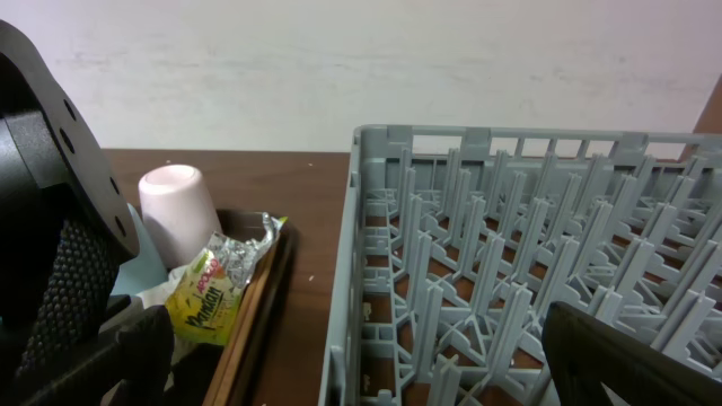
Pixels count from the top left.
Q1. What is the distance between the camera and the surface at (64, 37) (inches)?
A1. 21.0 in

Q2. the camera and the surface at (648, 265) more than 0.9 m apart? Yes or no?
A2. no

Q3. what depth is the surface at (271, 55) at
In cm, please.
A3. 54.1 cm

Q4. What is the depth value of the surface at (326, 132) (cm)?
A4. 59.8 cm

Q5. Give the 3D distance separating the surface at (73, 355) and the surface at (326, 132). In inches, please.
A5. 21.6 in

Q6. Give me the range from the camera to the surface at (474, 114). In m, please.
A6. 0.578 m

